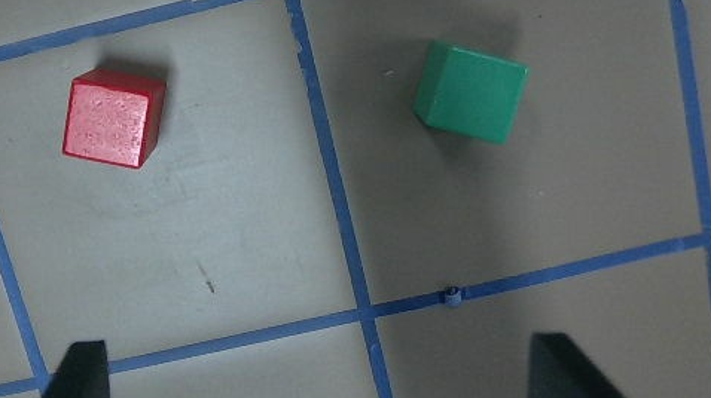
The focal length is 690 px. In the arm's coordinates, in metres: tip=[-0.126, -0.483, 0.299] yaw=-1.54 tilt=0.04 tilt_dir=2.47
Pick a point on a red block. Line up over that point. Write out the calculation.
Red block: at (115, 109)
Spot straight below the gripper: (293, 126)
Offset right in the picture ~ -0.106 m
Offset up in the picture ~ 0.021 m
Picture right, in the arm's axes = (cos(yaw), sin(yaw)) = (cos(-1.54), sin(-1.54)) = (0.031, -1.000)
Picture up, in the arm's axes = (-sin(yaw), cos(yaw)) = (1.000, 0.031)
Move = offset right * picture right + offset up * picture up = -0.106 * (0.031, -1.000) + 0.021 * (1.000, 0.031) = (0.018, 0.107) m
Target = tip + move = (-0.126, -0.483) + (0.018, 0.107) = (-0.108, -0.376) m
Distance to move = sqrt(0.018**2 + 0.107**2) = 0.109 m
Lined up already (within 0.02 m)? 0.109 >= 0.02, so no
